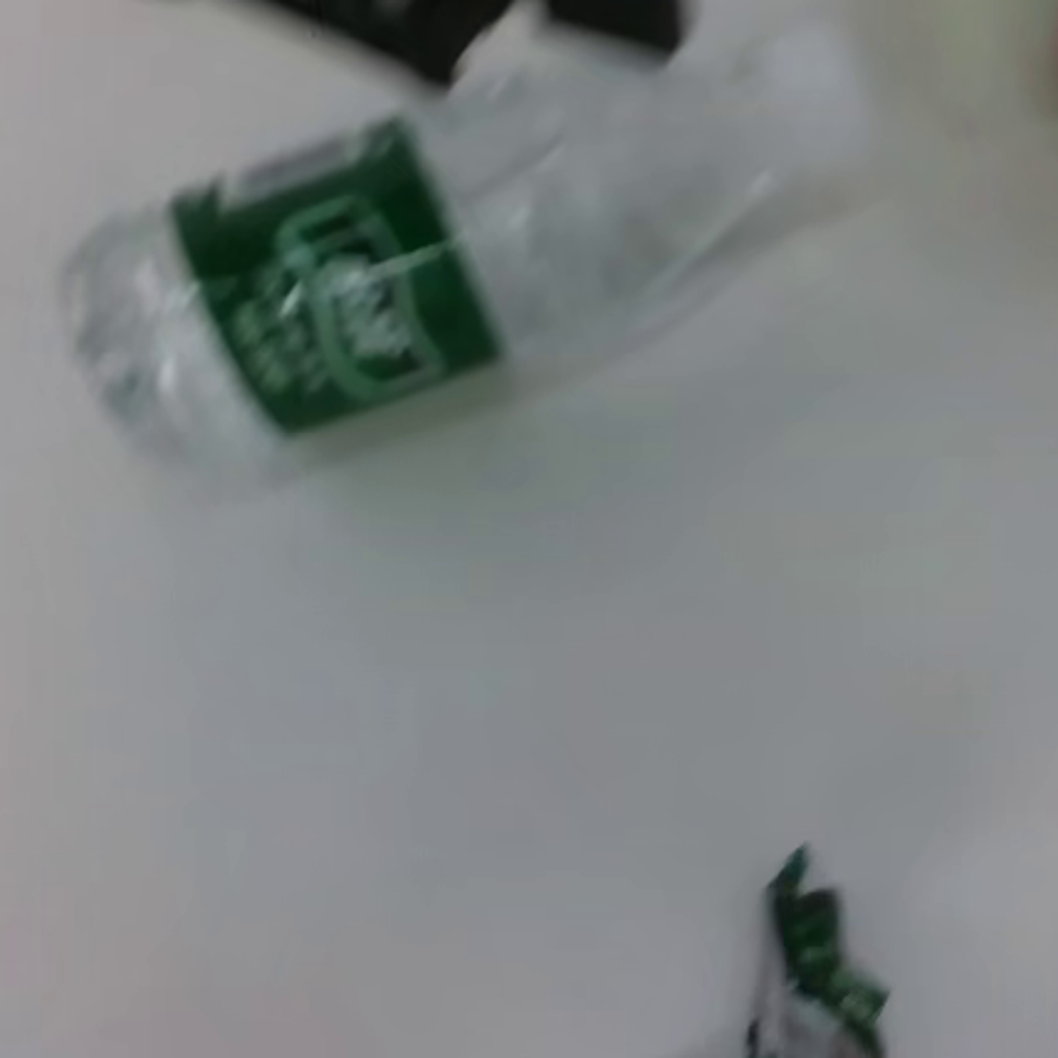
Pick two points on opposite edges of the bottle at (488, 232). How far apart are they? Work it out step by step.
True size ≈ 17.3 cm
Edges: (93, 375), (860, 99)
Apparent size = √((860 − 93)² + (375 − 99)²) = 815 px
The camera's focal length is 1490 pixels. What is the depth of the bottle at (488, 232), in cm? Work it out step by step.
Depth = focal length × true size / apparent size = 1490 × 17.3 / 815 = 31.6 cm
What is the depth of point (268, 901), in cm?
30.2
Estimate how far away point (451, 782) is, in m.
0.307
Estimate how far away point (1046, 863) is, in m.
0.285
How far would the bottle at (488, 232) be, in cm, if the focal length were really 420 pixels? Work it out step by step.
Depth = focal length × true size / apparent size = 420 × 17.3 / 815 = 8.9 cm
